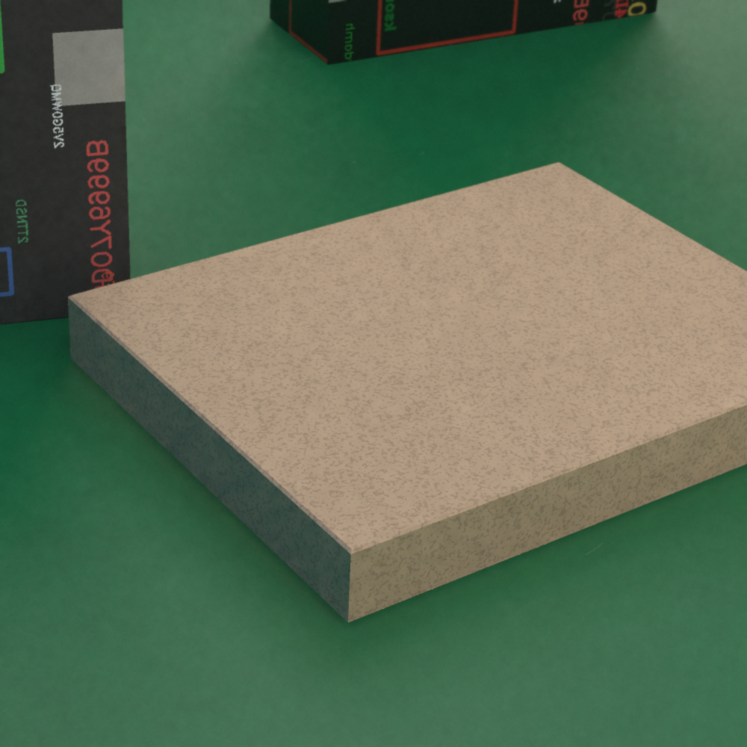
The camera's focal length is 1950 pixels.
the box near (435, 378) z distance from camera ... 22.5 in
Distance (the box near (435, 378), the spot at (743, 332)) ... 4.0 in
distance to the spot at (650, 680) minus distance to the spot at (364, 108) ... -12.0 in
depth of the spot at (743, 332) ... 23.7 in
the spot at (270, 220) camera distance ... 27.9 in
